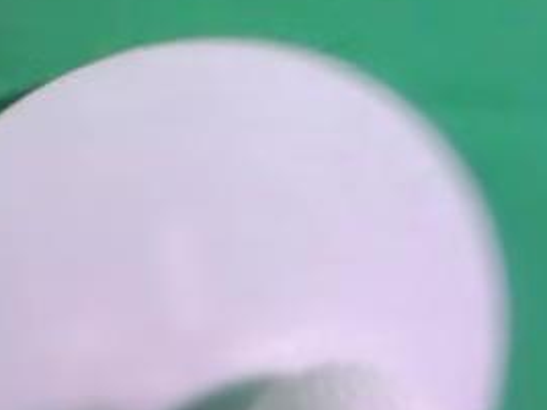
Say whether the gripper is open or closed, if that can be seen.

Can't tell from this view

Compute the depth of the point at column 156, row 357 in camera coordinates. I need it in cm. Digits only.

19.5

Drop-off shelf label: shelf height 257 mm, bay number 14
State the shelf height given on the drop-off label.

257 mm

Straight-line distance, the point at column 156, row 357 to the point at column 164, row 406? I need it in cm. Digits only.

1.0

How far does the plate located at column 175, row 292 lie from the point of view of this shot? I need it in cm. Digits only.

19.3

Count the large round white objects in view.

One

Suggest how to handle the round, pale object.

Grip it gently by the rim

